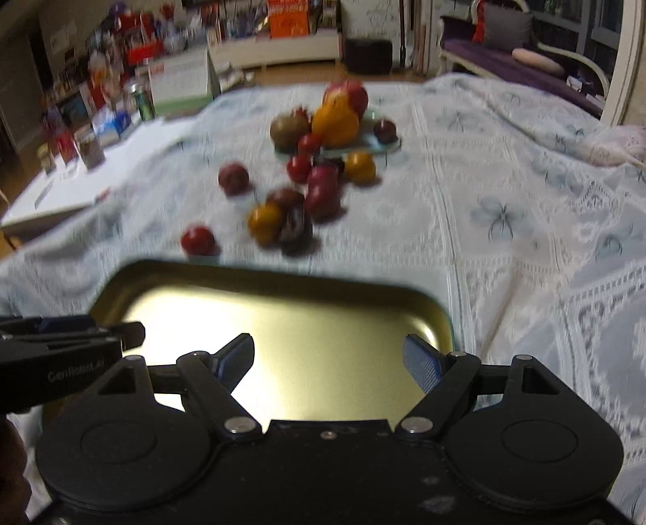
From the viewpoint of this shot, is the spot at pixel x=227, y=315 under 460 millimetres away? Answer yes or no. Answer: Yes.
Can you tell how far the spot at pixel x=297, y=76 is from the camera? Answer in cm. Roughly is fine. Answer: It's 210 centimetres away.
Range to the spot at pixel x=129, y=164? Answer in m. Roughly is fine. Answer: Roughly 0.71 metres from the viewpoint.
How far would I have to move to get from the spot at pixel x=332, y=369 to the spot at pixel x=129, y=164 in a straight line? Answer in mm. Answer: Best guess: 869 millimetres.
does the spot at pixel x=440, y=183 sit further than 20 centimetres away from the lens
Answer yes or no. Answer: Yes.
